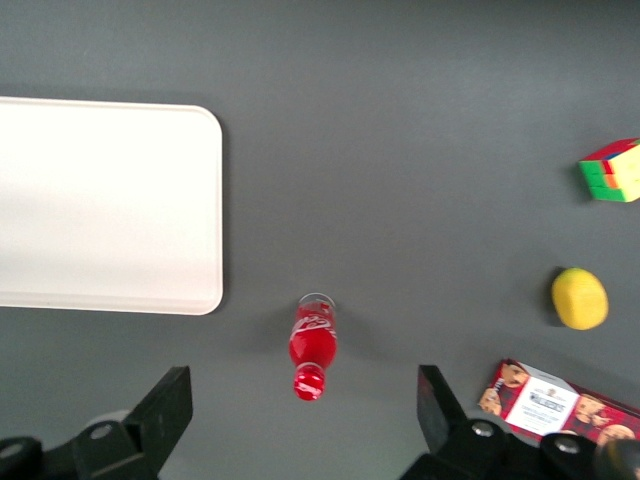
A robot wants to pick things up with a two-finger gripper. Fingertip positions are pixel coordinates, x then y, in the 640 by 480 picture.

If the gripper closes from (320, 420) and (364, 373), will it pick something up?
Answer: No

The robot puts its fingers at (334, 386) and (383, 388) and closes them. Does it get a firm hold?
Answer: No

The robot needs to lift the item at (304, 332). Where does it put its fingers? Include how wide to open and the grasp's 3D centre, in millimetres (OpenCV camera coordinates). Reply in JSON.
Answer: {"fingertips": [[284, 362], [335, 364]], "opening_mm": 48, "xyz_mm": [-14, 118, 370]}

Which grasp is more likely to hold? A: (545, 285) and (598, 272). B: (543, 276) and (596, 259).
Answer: A

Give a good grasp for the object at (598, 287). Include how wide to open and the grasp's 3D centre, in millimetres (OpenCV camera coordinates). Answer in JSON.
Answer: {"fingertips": [[541, 294], [603, 280]], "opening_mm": 83, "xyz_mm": [325, 62, 501]}

